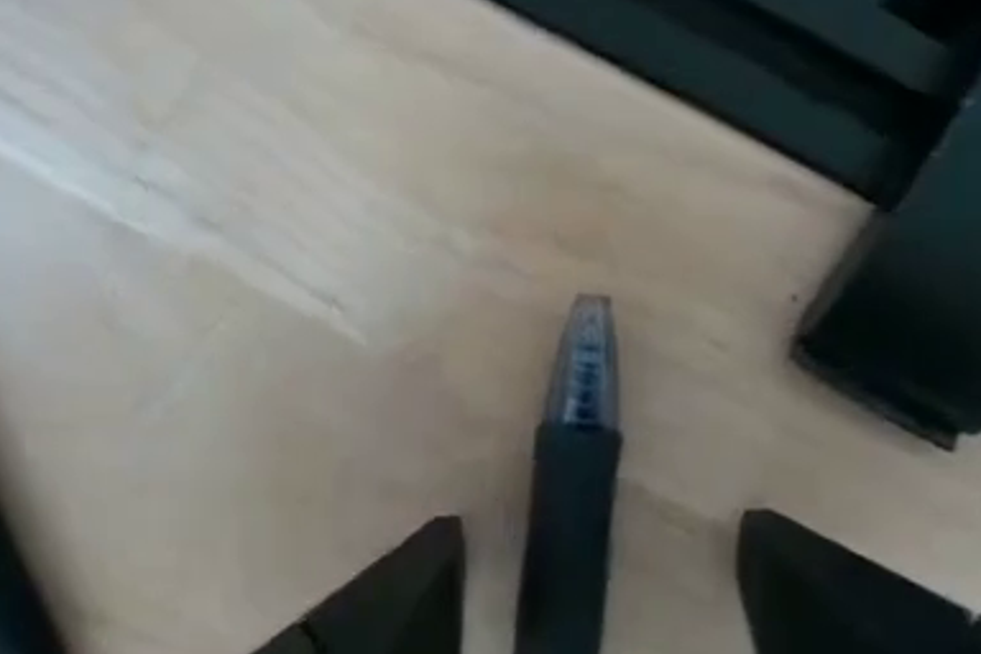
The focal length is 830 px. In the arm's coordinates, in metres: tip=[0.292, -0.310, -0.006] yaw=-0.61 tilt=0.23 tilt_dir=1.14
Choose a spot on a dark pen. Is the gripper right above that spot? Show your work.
Dark pen: pixel (558, 553)
Spot straight below the gripper: (599, 538)
Gap right in the image ≈ -0.005 m
Gap up in the image ≈ 0.002 m
Image right, in the arm's axes = (cos(yaw), sin(yaw)) = (cos(-0.61), sin(-0.61)) = (0.820, -0.573)
Image up, in the arm's axes = (-sin(yaw), cos(yaw)) = (0.573, 0.820)
Move = gap right × image right + gap up × image up = -0.005 × (0.820, -0.573) + 0.002 × (0.573, 0.820) = (-0.003, 0.005) m
Goal = tip + move = (0.292, -0.310) + (-0.003, 0.005) = (0.289, -0.305) m
Length of the move = √((-0.003)² + 0.005²) = 0.006 m
Lined up (within 0.02 m)? 0.006 < 0.02, so yes
